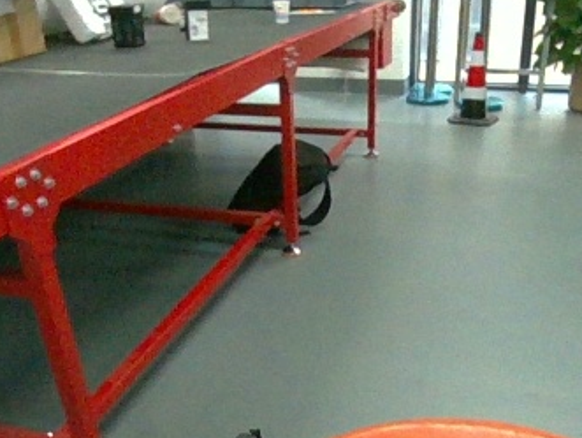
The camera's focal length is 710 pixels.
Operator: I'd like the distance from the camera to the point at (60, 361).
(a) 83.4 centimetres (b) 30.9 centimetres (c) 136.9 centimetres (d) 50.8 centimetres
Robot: c
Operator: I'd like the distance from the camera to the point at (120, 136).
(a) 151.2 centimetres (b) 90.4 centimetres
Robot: a
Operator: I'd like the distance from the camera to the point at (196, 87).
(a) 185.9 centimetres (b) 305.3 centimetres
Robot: a
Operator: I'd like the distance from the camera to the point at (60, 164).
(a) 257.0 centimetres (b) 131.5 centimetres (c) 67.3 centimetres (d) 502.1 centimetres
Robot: b
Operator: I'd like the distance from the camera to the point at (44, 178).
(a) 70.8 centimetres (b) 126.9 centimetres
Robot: b
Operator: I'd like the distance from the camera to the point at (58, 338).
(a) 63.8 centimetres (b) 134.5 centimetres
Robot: b
